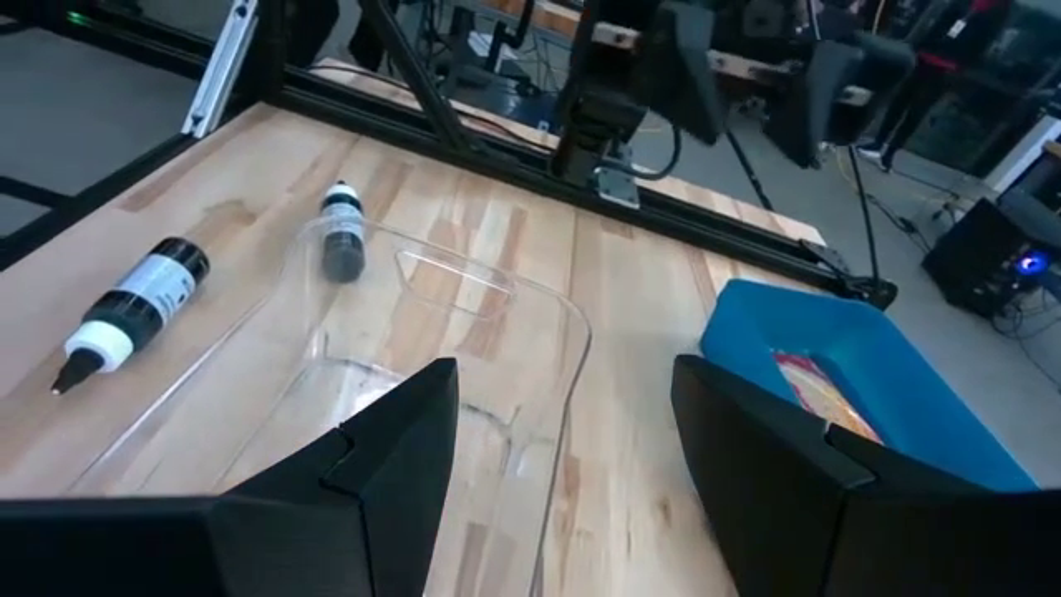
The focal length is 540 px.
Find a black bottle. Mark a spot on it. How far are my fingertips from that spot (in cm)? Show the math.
Where the fingertips would meet: at (580, 385), depth ≈ 10.9 cm
Black bottle: at (130, 314), depth ≈ 30.3 cm
Ahead = object depth - fingertip depth = 30.3 - 10.9 = 19.4 cm
Right of the fingertips ≈ -23.7 cm
Down from the fingertips ≈ -0.7 cm
Straight-line distance = √(ahead² + right² + down²) = √(19.4² + (-23.7)² + (-0.7)²) = 30.6 cm
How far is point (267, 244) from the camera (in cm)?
42.4
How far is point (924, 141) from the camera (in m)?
4.12
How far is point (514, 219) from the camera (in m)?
0.57
